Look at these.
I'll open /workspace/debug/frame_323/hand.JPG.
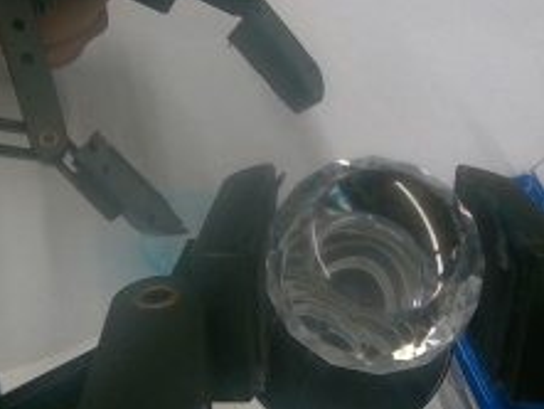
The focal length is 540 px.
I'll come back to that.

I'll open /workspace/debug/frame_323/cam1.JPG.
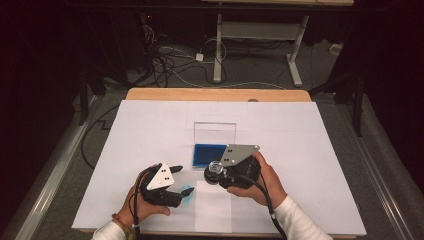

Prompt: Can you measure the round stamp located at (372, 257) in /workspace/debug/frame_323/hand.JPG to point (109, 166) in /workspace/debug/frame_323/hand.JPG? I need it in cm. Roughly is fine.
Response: The distance is about 10 centimetres.

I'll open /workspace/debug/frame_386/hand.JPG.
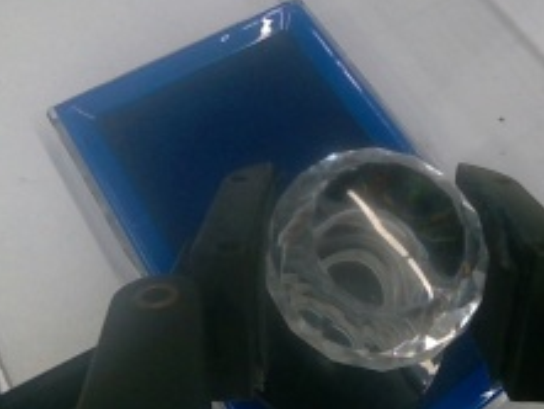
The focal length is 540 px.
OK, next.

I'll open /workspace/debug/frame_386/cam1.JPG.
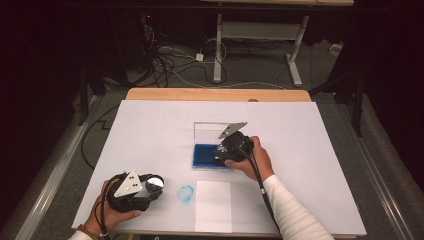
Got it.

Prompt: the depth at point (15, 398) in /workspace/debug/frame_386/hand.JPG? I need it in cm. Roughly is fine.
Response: Around 7 centimetres.

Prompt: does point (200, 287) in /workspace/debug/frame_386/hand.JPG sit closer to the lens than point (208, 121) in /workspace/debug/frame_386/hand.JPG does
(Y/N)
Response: Y

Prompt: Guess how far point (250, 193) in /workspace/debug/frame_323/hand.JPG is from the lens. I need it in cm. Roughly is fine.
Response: Depth: 10 centimetres.

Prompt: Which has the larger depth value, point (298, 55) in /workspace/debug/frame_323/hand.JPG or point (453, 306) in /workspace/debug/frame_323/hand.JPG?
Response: Point (298, 55) in /workspace/debug/frame_323/hand.JPG sits farther back.

